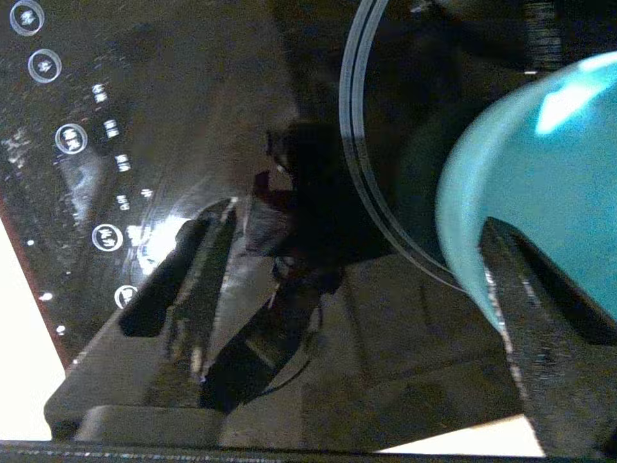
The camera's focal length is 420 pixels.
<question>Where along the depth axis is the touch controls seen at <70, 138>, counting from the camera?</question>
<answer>18.7 cm</answer>
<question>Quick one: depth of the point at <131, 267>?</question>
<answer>19.9 cm</answer>
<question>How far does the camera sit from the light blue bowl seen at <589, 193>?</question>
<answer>18.4 cm</answer>
